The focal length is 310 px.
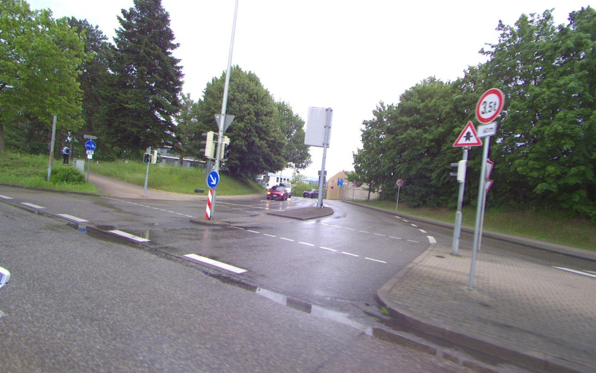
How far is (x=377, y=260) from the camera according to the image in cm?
780

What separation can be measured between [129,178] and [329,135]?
57.6 feet

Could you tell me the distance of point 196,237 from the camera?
8.28 metres

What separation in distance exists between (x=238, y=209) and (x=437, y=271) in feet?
43.6

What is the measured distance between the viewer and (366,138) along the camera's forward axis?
141 ft

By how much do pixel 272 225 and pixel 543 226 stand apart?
1980 centimetres

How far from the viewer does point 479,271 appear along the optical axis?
7369 millimetres

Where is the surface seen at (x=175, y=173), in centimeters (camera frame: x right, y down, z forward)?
(-1139, -115, 2866)

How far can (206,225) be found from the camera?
10.4 m

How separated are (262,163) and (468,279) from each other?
109 feet

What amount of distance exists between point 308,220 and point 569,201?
17.7m

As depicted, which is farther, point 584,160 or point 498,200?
point 498,200

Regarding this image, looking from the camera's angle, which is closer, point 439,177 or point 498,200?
point 498,200

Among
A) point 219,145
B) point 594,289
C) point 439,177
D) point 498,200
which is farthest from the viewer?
point 219,145

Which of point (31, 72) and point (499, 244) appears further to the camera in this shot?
point (31, 72)

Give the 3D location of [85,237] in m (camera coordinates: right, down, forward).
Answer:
(-13.81, 3.20, 20.05)

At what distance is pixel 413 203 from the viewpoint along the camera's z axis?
3284cm

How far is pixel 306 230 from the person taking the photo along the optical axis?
11.7 meters

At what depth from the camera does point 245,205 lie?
22312mm

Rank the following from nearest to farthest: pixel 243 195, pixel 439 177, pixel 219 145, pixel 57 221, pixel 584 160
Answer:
pixel 57 221 → pixel 584 160 → pixel 439 177 → pixel 243 195 → pixel 219 145

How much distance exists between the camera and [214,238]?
831cm

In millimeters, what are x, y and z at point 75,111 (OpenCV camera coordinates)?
(-19095, -6172, 26728)

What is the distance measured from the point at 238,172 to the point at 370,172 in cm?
1996
